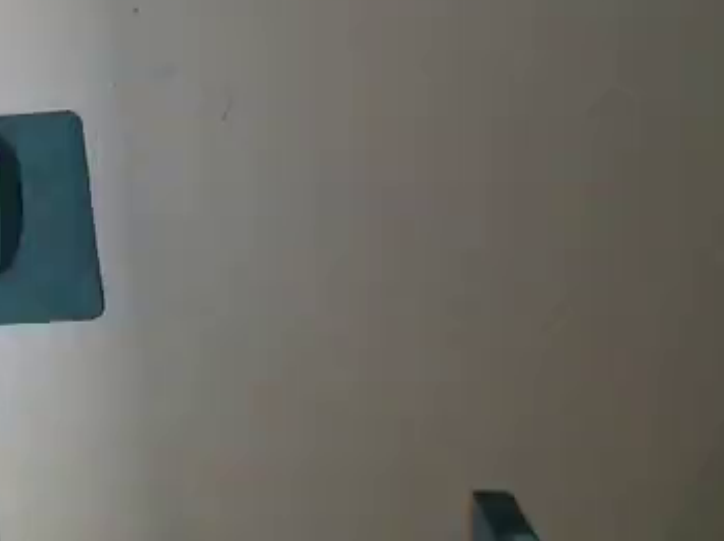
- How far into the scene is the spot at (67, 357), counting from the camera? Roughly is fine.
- I'd say 62 cm.
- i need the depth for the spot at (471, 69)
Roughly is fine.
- Somewhere near 59 cm.
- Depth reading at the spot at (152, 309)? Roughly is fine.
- That's 62 cm.
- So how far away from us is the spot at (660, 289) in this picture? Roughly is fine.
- Roughly 63 cm from the viewpoint.
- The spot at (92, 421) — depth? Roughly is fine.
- It's 63 cm away.
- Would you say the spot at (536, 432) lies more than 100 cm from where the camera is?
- No.
